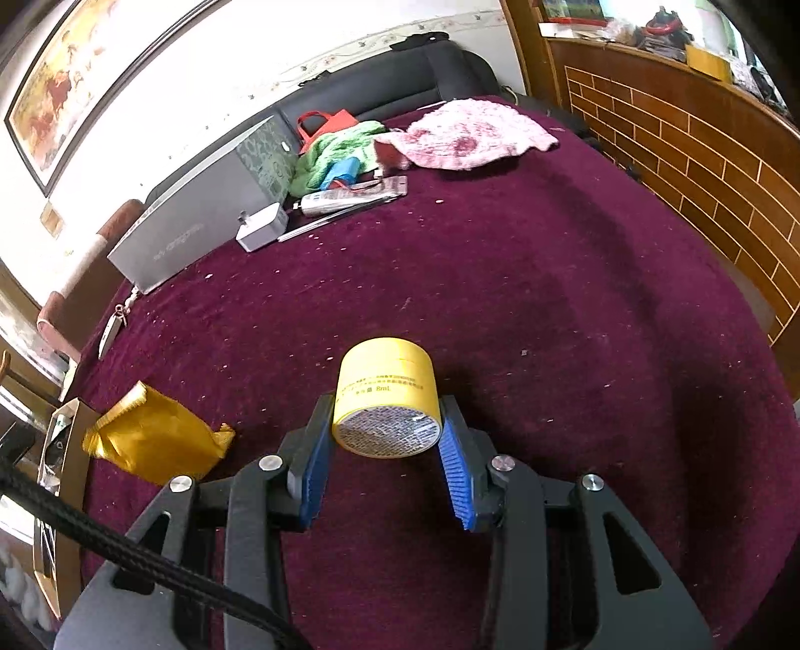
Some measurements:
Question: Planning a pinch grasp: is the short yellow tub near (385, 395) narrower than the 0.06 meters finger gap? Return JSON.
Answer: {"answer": true}

